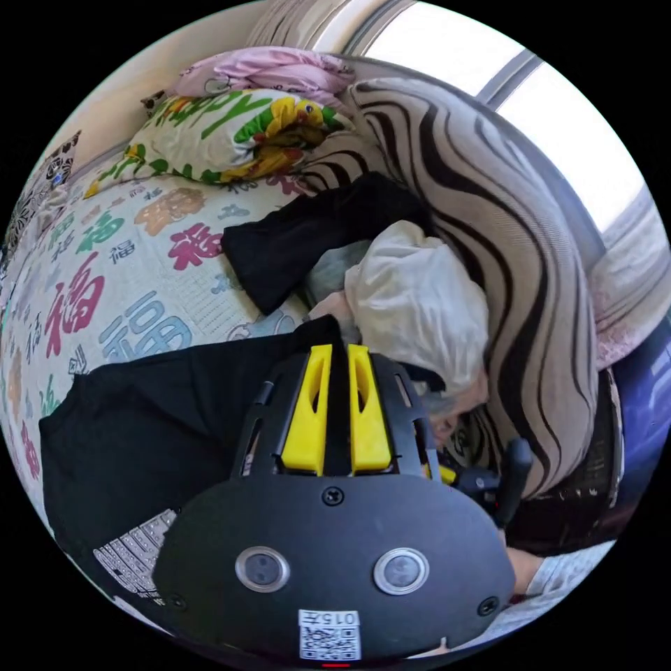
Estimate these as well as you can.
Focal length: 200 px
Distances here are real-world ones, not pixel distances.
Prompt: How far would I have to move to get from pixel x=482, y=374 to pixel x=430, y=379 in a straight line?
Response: roughly 74 mm

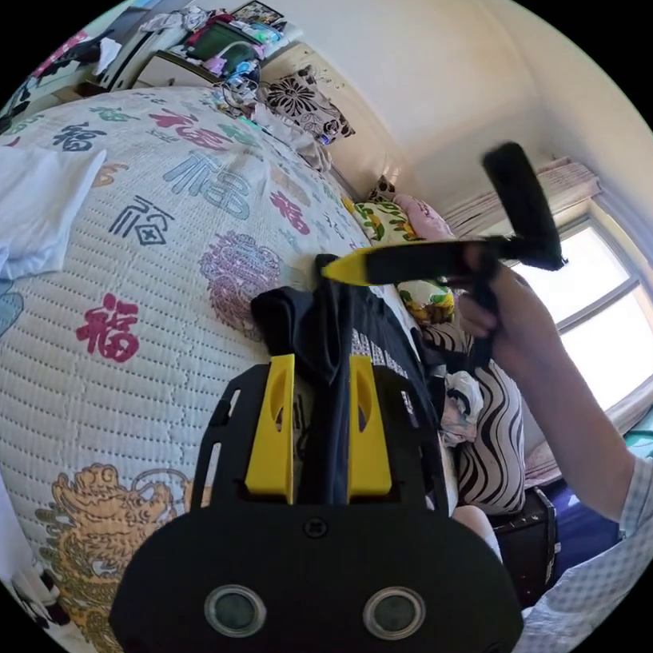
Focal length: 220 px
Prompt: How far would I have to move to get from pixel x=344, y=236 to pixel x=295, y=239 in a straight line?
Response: roughly 440 mm

